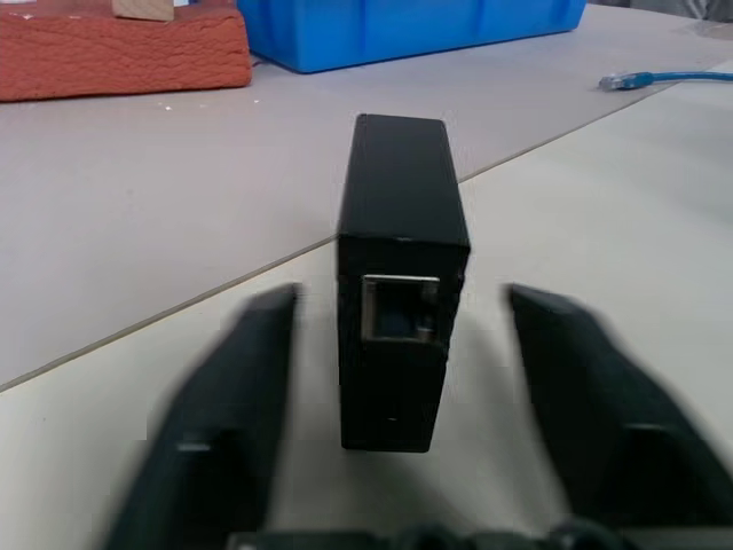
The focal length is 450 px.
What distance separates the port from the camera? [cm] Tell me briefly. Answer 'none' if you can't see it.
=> I'd say 7.9 centimetres.
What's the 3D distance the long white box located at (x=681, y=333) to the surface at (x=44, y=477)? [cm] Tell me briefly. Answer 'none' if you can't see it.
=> none
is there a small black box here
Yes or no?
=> Yes.
